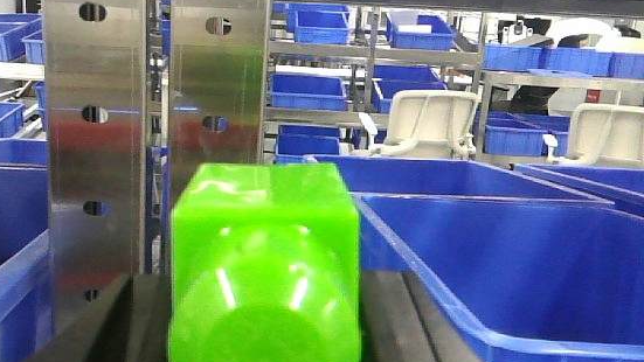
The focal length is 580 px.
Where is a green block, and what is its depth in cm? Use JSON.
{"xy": [264, 229], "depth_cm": 9.5}
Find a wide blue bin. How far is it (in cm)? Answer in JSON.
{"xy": [503, 277], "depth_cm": 67.2}
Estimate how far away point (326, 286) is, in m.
0.089
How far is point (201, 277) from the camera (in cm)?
9.0
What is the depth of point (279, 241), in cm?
9.3
